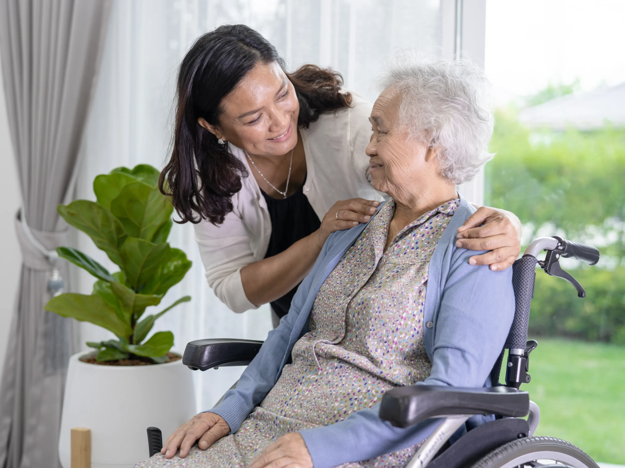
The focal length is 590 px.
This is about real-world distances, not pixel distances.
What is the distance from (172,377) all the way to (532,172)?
155 cm

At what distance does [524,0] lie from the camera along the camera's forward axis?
2127mm

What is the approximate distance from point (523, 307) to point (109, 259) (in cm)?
173

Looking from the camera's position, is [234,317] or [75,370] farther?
[234,317]

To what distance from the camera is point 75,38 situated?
249cm

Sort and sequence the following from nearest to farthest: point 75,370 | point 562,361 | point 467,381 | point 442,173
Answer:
point 467,381
point 442,173
point 75,370
point 562,361

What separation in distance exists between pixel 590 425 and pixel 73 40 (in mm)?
2691

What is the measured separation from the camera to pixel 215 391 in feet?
8.32

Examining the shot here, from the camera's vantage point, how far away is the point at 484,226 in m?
1.24

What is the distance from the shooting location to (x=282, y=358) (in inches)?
60.2

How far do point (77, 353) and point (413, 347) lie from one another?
1618 millimetres

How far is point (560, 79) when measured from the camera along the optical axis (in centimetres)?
218

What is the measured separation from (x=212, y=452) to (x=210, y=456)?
22mm

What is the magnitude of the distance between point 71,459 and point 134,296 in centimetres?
58

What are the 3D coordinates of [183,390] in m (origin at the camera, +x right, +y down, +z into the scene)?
(-0.45, 0.55, 2.07)

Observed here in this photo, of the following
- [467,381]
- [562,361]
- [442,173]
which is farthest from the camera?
[562,361]

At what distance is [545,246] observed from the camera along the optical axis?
1.33 meters

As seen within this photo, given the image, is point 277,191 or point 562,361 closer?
point 277,191

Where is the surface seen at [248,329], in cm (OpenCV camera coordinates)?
(-27, 40, 247)

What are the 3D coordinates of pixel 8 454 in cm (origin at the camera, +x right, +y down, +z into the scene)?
(-139, 101, 269)

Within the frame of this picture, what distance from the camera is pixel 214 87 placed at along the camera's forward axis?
1515 mm

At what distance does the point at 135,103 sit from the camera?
8.47 feet

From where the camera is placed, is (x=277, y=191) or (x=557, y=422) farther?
(x=557, y=422)
